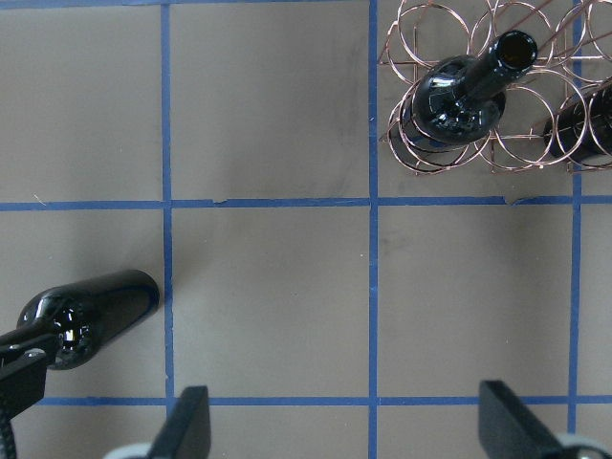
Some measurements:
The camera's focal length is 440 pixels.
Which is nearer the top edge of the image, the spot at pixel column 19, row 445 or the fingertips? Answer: The fingertips
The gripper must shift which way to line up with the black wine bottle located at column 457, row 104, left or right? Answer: Right
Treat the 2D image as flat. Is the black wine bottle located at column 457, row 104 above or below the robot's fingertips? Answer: Above
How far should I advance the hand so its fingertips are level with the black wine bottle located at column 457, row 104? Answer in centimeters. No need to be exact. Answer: 19 cm
